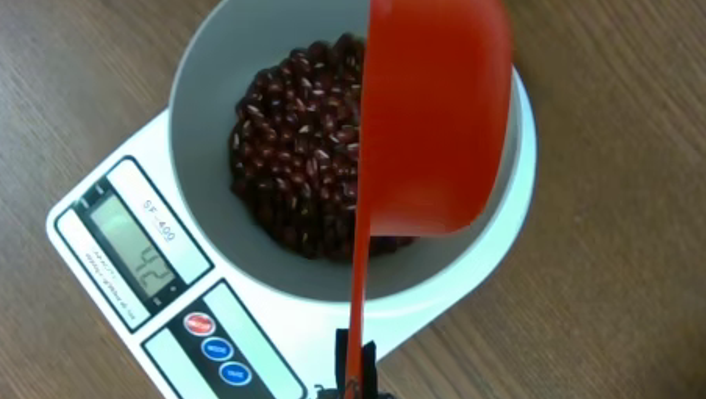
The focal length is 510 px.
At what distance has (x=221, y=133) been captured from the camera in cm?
20.1

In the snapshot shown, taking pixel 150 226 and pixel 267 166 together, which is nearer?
pixel 267 166

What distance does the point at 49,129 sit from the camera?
27.2 centimetres

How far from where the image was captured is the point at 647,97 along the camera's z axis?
0.252 metres

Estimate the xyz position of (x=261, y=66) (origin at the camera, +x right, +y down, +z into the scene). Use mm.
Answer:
(-37, -53, 209)

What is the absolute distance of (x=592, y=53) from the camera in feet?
0.838

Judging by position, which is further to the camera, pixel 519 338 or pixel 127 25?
pixel 127 25

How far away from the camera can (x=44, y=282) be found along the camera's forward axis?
266 mm

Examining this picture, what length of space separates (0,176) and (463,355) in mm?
259

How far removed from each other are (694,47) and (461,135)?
0.729 feet

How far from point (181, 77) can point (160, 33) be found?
0.365 ft

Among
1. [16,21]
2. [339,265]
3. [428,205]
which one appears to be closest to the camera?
[428,205]

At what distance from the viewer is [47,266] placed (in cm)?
26.6

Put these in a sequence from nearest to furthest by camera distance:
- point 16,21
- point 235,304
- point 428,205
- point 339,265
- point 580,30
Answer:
point 428,205 → point 339,265 → point 235,304 → point 580,30 → point 16,21

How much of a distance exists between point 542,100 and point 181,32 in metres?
0.189

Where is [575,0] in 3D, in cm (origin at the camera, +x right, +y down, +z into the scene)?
(11.3, -10.0, 25.8)

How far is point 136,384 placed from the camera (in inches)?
10.16

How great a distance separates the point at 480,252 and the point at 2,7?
27.8 cm

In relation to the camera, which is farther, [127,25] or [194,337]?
[127,25]

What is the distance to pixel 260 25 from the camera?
0.634ft

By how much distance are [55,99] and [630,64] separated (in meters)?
0.297

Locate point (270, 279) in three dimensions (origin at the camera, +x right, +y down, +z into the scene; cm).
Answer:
(-2.8, 2.8, 17.4)

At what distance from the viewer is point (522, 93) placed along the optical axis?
22.1 centimetres
